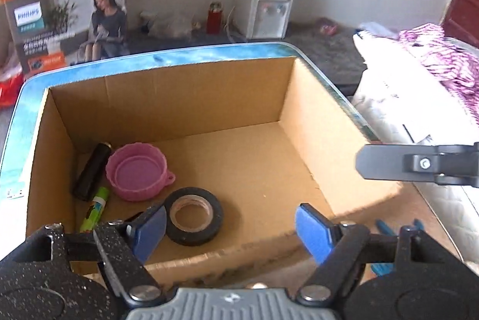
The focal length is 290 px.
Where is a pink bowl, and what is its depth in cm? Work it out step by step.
Pixel: (137, 169)
Endpoints: (111, 185), (165, 157)
Apparent span = sqrt((165 - 111)^2 + (185 - 157)^2) = 61 px
Physical span: about 7.2 cm
Depth = focal length * physical span / apparent span = 290 * 7.2 / 61 = 34.2 cm
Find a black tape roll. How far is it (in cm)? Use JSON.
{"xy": [182, 234], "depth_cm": 28.3}
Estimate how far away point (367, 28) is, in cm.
64.9
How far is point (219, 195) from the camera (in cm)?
33.6
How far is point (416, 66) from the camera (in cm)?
49.9
